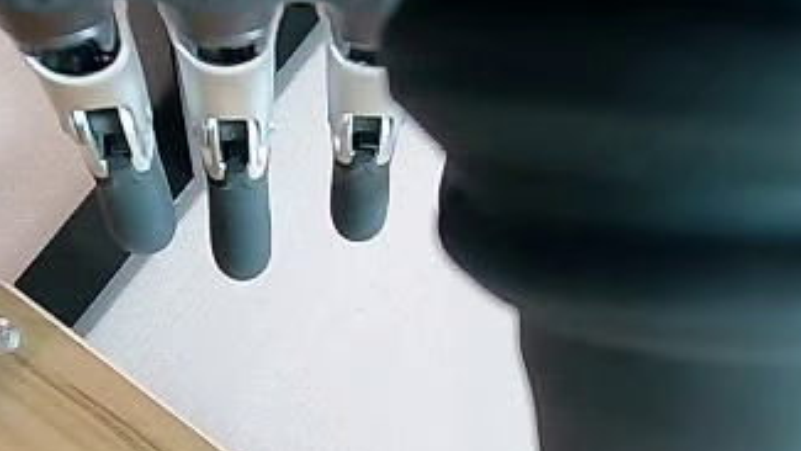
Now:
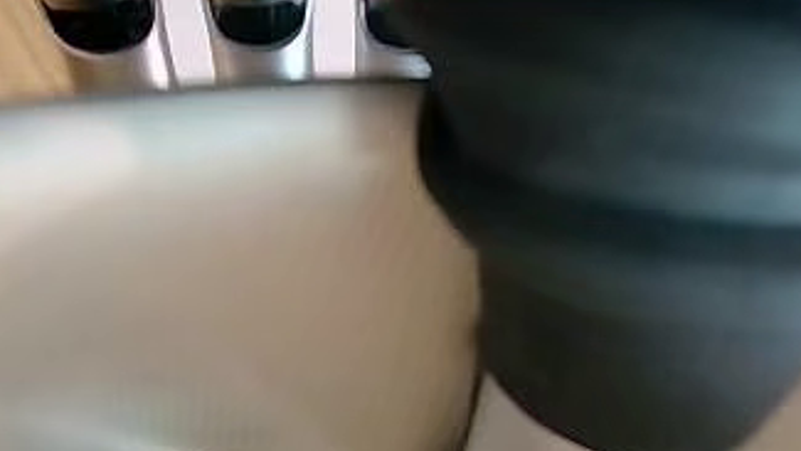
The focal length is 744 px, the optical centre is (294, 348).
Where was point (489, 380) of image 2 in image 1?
on the gripper
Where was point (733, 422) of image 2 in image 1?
on the gripper
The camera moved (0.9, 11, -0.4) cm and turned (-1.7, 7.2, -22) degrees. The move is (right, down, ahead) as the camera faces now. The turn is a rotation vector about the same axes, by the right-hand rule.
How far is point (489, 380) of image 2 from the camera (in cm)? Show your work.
In image 1: it moves with the camera, so can't triangulate
Depth ≈ 6.9 cm
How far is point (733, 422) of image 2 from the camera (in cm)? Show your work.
In image 1: it moves with the camera, so can't triangulate
Depth ≈ 6.6 cm
